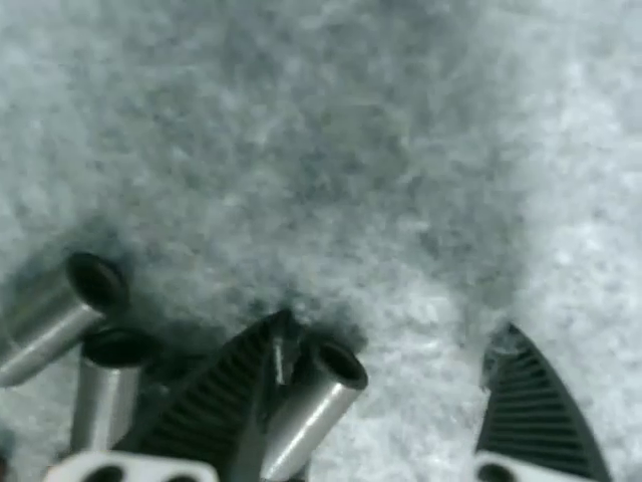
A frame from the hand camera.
In this image, the depth of the spot at pixel (x=332, y=21) is roughly 9 cm.
Measured point to point, the sleeves at (x=50, y=312) and the sleeve at (x=306, y=406) are 6 cm apart.
The sleeve at (x=306, y=406) appears at a camera distance of 11 cm.
The range from the camera to the sleeves at (x=50, y=312) is 10 cm.
The distance of the spot at pixel (x=306, y=377) from the spot at pixel (x=521, y=425) is about 5 cm.
The Euclidean distance from the spot at pixel (x=391, y=231) to the spot at pixel (x=530, y=162) measures 3 cm.
The camera is separated from the spot at pixel (x=530, y=162) by 10 cm.
The spot at pixel (x=288, y=157) lies at roughly 10 cm from the camera.
